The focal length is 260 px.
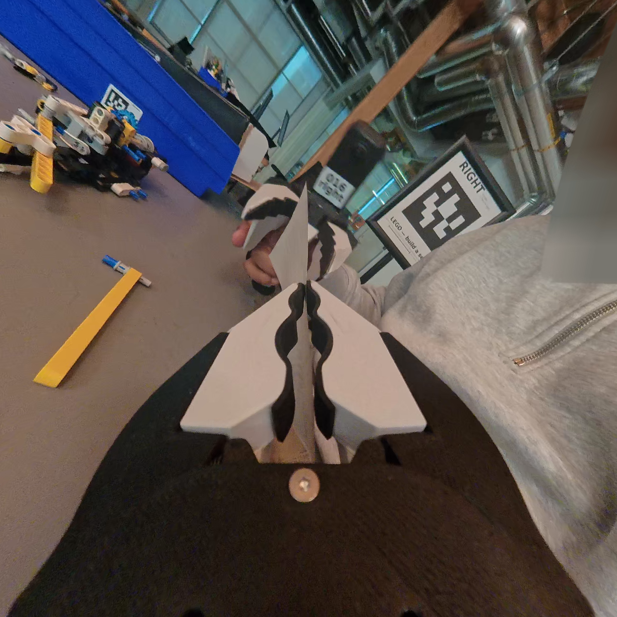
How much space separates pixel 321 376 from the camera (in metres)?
0.078

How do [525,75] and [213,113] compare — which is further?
[525,75]

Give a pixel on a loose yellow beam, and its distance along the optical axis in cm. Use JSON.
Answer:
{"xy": [88, 328], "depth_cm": 13.4}

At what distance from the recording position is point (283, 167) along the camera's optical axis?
494.8 cm

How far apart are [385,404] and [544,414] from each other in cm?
20.0

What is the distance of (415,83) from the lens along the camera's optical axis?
10.607 ft

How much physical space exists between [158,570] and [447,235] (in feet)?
2.766

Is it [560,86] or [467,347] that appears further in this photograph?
[560,86]

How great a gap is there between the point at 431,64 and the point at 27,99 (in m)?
3.371

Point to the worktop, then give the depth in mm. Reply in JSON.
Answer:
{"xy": [100, 300], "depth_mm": 159}

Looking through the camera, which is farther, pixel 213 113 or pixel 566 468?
pixel 213 113

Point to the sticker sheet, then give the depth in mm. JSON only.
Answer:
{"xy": [295, 240], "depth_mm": 147}

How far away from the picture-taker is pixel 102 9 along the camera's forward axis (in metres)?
0.286

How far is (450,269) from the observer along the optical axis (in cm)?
31.3

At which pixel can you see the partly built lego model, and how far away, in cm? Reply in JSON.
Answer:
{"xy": [76, 147], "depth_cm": 21.5}

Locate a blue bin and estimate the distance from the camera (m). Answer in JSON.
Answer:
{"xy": [140, 86], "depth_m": 0.330}

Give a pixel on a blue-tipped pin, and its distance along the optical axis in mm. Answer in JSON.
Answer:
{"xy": [125, 268], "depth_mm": 184}

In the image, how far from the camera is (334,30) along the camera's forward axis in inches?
155.43

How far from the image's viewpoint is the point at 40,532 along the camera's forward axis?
0.276 ft

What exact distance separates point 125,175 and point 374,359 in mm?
314

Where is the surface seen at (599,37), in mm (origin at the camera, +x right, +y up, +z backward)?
(2301, 2143, -2049)

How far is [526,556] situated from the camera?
4.4 centimetres

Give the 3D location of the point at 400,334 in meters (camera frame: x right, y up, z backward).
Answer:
(0.095, -0.027, -0.269)
